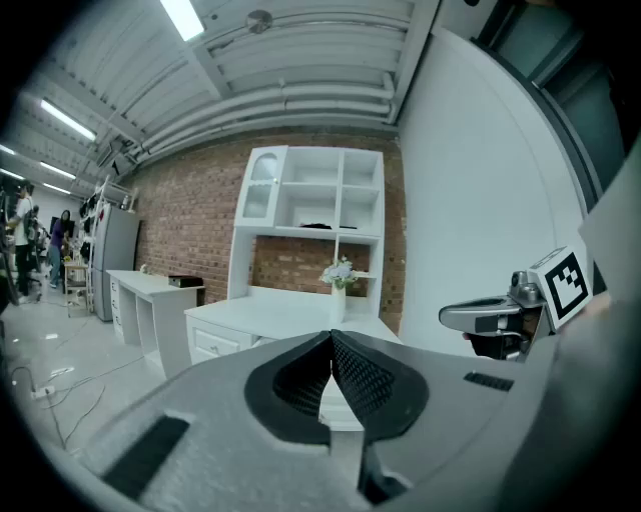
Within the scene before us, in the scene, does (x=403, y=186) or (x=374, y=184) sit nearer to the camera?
(x=374, y=184)

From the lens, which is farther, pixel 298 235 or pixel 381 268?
pixel 298 235

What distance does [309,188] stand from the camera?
97.8 centimetres

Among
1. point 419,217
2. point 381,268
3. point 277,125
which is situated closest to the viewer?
point 381,268

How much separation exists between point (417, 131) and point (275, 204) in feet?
4.177

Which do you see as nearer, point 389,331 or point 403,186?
point 389,331

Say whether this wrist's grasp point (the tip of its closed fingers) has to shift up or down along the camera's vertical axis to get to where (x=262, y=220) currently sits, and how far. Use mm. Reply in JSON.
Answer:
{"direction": "up", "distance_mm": 275}

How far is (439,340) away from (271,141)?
213.6 centimetres

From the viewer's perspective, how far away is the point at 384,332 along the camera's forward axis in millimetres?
621

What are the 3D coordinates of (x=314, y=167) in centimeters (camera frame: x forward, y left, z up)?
(117.1, 7.4, 74.7)

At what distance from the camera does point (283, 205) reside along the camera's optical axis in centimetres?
104.0

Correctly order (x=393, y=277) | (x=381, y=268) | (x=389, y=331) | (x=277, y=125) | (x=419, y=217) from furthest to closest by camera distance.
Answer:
(x=277, y=125) > (x=393, y=277) > (x=419, y=217) > (x=381, y=268) > (x=389, y=331)

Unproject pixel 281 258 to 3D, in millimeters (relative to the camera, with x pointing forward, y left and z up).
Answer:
(1189, 336, -25)

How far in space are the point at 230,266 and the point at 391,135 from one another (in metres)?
1.916

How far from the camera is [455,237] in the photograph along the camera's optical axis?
633 mm

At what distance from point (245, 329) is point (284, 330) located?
0.519 feet

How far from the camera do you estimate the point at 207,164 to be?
1315 millimetres

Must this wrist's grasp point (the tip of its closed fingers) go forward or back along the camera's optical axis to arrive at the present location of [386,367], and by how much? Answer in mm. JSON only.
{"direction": "back", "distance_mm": 53}

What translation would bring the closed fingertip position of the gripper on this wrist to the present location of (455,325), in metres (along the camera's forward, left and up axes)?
(0.028, -0.151, -0.032)

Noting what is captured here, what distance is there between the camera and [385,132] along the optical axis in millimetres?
1271

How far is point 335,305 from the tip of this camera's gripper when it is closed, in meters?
0.647

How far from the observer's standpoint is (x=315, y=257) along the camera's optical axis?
118.1cm

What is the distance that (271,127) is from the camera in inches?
52.33

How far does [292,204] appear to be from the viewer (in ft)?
3.801

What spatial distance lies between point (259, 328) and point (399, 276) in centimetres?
104.8

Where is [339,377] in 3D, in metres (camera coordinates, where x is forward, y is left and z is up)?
(0.089, -0.011, -0.086)

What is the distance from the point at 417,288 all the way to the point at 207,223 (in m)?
1.897
